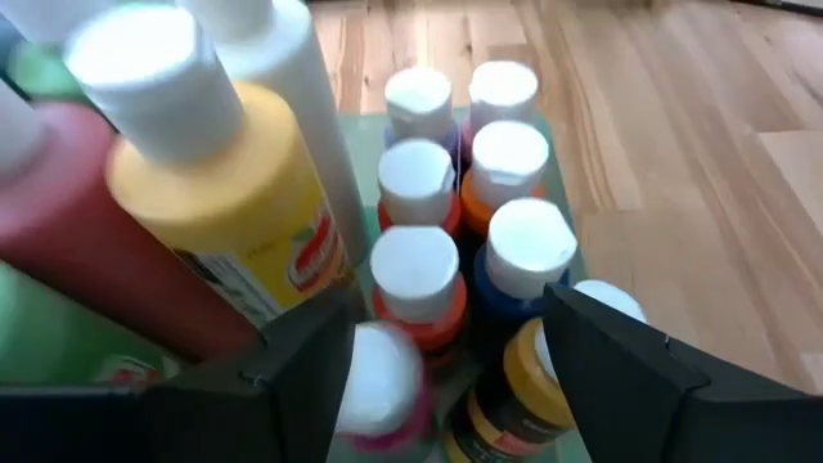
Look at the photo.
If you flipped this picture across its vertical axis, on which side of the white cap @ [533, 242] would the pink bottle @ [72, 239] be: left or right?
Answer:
right
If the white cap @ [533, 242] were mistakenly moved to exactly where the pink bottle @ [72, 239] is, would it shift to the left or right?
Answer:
left
